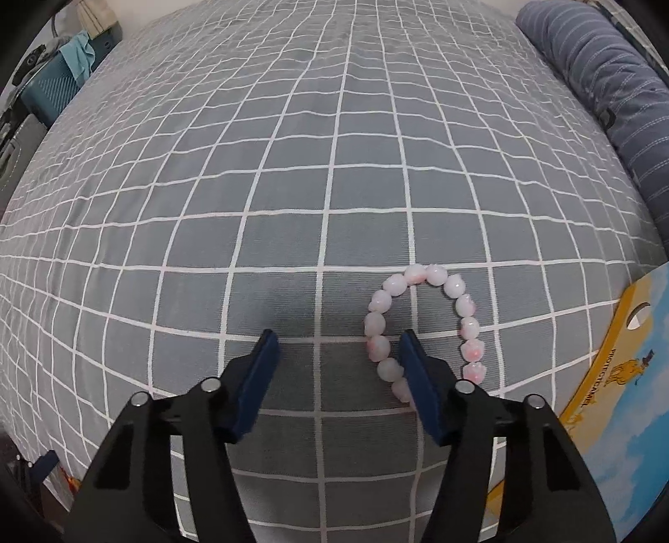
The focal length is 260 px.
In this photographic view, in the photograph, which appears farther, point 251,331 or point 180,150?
point 180,150

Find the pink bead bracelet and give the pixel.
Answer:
[422, 326]

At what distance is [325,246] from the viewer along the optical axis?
14.1 centimetres

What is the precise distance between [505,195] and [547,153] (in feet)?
0.42

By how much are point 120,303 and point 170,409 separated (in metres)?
0.12

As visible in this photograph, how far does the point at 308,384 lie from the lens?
11.4cm

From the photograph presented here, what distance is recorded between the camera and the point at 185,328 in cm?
12.2

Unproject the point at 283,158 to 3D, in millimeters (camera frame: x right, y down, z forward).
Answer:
(-42, -81, 168)

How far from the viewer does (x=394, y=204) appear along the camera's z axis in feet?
0.50

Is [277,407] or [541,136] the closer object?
[277,407]

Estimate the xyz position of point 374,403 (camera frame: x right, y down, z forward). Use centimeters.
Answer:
(1.6, 6.2, 11.1)

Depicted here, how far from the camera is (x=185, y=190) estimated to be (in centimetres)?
15.9

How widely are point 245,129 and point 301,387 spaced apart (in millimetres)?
201

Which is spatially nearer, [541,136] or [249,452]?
[249,452]

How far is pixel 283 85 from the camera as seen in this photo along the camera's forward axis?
0.21 metres

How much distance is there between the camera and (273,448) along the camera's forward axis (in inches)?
4.02

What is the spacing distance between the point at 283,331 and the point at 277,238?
0.05 m

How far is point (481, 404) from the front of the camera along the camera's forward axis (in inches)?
2.49
